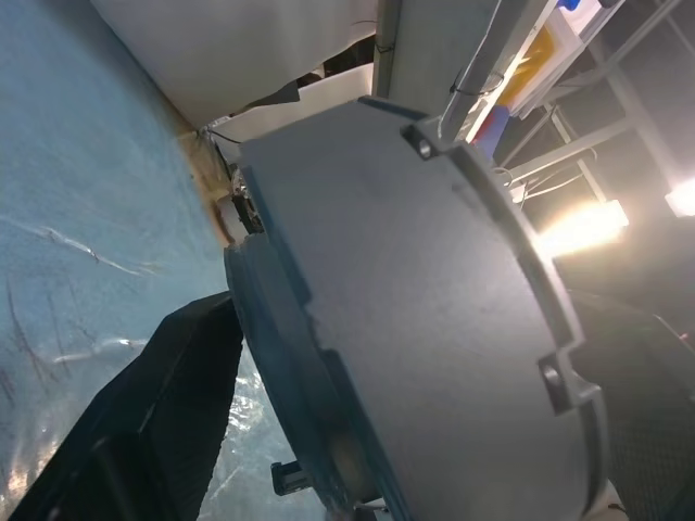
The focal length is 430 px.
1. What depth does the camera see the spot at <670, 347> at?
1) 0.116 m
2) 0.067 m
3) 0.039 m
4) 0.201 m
2
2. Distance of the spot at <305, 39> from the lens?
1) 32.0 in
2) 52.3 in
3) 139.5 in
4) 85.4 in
1
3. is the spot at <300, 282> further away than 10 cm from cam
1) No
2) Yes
1
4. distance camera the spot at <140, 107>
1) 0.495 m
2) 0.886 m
1
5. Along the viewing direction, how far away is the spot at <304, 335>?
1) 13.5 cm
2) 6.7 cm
2
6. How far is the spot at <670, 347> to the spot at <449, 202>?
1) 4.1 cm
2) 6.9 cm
1
